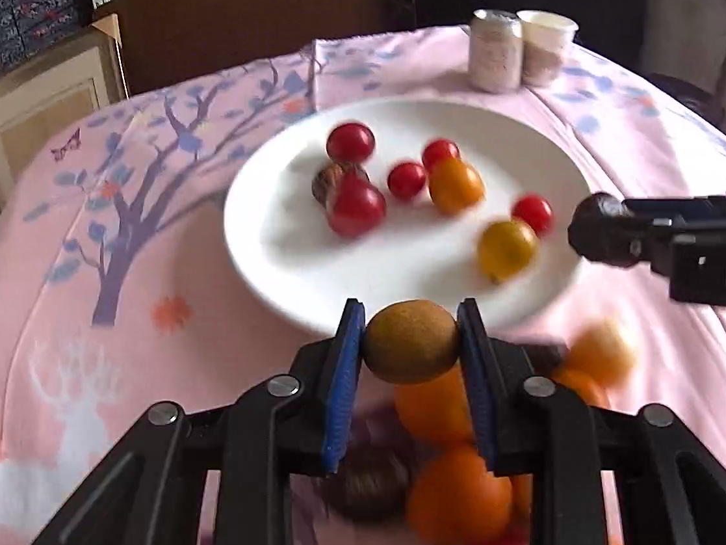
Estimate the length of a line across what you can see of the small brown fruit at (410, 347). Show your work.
Actual span: about 2.4 cm
Edge pixels: (410, 300), (410, 383)
Apparent span = 383 - 300 = 83 px
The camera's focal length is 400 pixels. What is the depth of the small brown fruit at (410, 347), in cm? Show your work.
Distance = focal length * actual span / apparent span = 400 * 2.4 / 83 = 11.6 cm
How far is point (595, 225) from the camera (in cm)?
15.5
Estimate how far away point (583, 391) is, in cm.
15.9
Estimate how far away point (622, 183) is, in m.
0.319
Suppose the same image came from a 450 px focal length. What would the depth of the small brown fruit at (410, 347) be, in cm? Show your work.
Distance = focal length * actual span / apparent span = 450 * 2.4 / 83 = 13.0 cm
